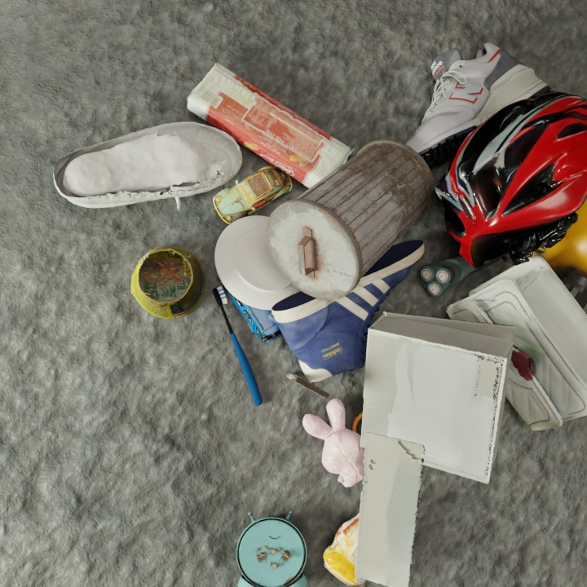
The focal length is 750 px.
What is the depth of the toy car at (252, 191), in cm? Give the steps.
Opposite edges: (216, 212), (286, 174)
Physical size parallel to the image plane ≈ 10.8 cm
Size in pixels = √((286 − 216)² + (212 − 174)²) = 80 px
Distance from the camera = focal length × physical size / size in pixels = 750 × 10.8 / 80 = 101.3 cm
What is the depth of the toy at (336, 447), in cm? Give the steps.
Opposite edges: (312, 414), (350, 487)
Physical size parallel to the image plane ≈ 10.8 cm
Size in pixels = √((350 − 312)² + (487 − 414)²) = 82 px
Distance from the camera = focal length × physical size / size in pixels = 750 × 10.8 / 82 = 98.8 cm
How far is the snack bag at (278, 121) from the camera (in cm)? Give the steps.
Opposite edges: (199, 83), (334, 170)
Physical size parallel to the image plane ≈ 21.8 cm
Size in pixels = √((334 − 199)² + (170 − 83)²) = 161 px
Distance from the camera = focal length × physical size / size in pixels = 750 × 21.8 / 161 = 101.6 cm
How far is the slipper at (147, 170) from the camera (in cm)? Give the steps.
Opposite edges: (61, 196), (239, 146)
Physical size parallel to the image plane ≈ 24.5 cm
Size in pixels = √((239 − 61)² + (196 − 146)²) = 185 px
Distance from the camera = focal length × physical size / size in pixels = 750 × 24.5 / 185 = 99.3 cm
